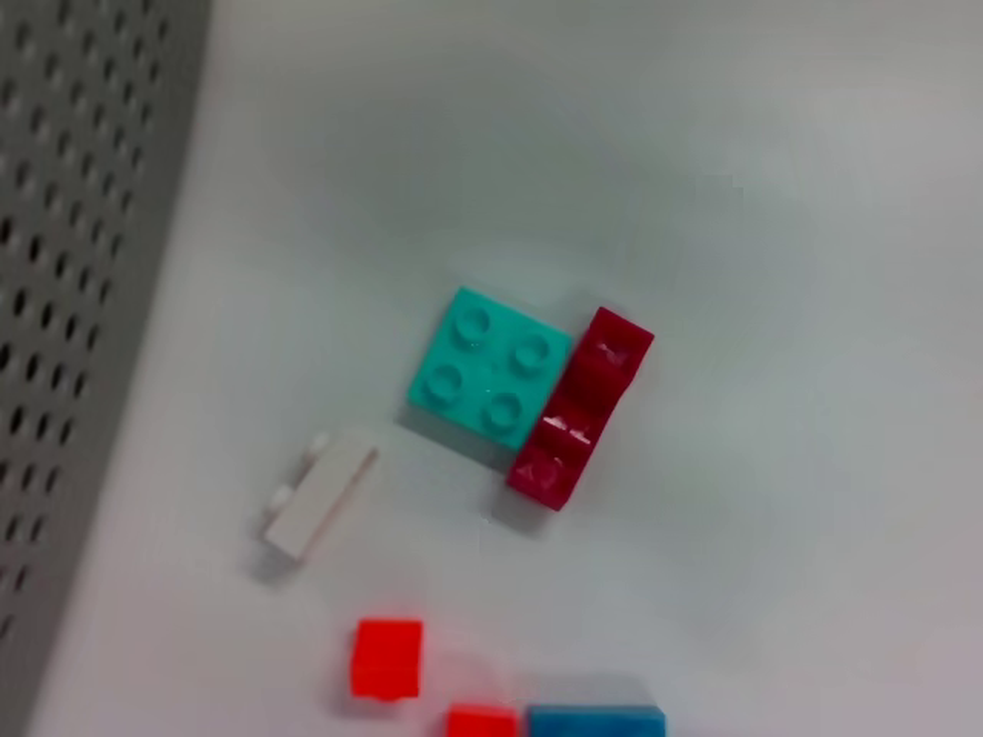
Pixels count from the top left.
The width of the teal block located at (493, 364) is 0.031 m.
